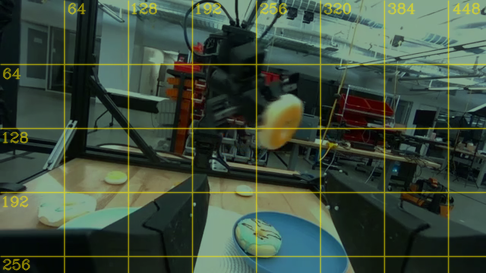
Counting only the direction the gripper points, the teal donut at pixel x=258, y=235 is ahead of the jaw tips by 22.7 cm.
